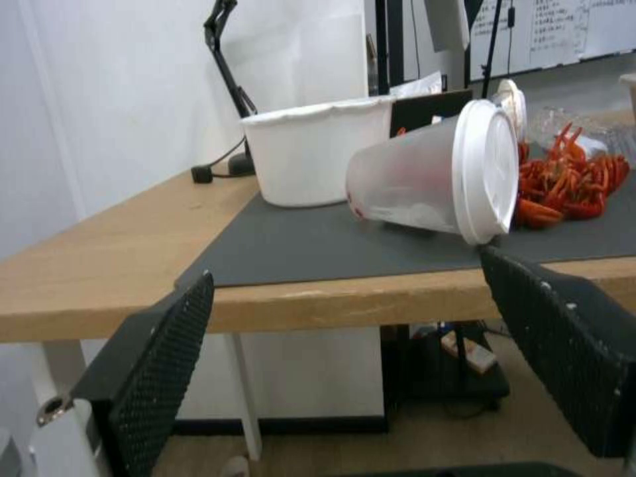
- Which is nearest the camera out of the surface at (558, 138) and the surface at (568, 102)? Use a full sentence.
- Comparing how far the surface at (558, 138) and the surface at (568, 102) are from the camera, the nearer is the surface at (558, 138).
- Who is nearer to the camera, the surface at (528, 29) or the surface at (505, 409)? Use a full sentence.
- Checking the surface at (528, 29) against the surface at (505, 409), the one with less depth is the surface at (505, 409).
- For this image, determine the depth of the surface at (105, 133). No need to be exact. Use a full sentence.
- Measured from the camera, the surface at (105, 133) is 914 millimeters away.
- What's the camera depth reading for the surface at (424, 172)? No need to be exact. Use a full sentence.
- The depth of the surface at (424, 172) is 262 millimeters.
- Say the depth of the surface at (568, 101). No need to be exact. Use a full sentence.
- The distance between the lens and the surface at (568, 101) is 2477 millimeters.
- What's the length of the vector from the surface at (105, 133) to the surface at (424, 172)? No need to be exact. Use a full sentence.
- The estimated distance from the surface at (424, 172) to the surface at (105, 133) is 972 millimeters.
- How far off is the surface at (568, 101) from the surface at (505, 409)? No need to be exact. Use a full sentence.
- Between the surface at (505, 409) and the surface at (568, 101), the distance is 2262 millimeters.
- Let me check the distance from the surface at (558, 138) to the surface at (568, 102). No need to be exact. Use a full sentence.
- Between the surface at (558, 138) and the surface at (568, 102), the distance is 2856 millimeters.
